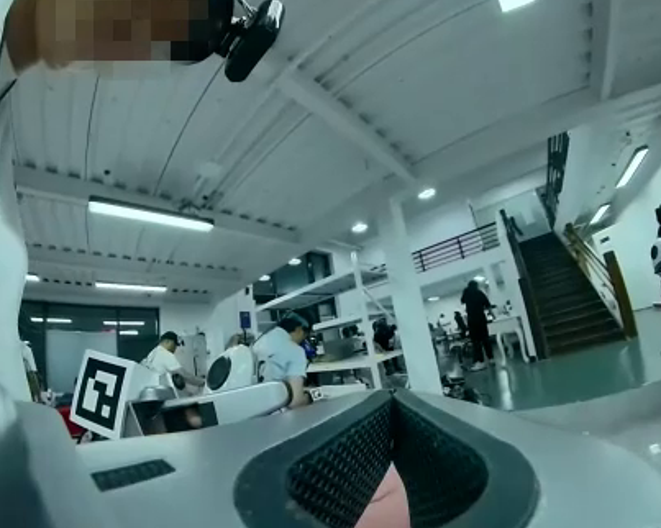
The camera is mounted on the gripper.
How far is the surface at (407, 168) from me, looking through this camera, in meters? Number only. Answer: 2.343
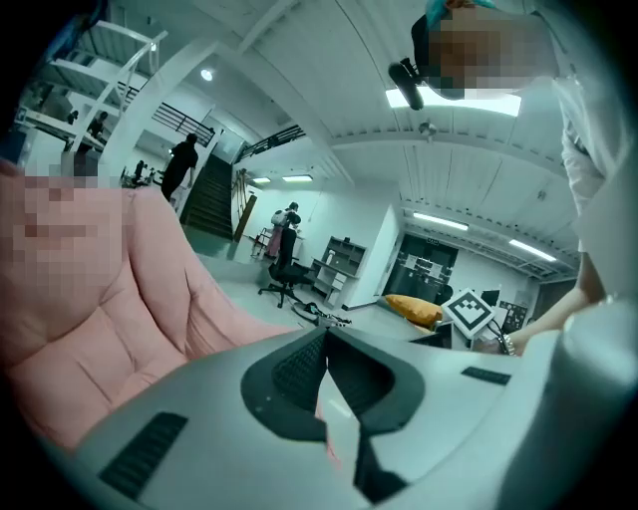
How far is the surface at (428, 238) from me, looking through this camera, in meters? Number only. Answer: 4.157
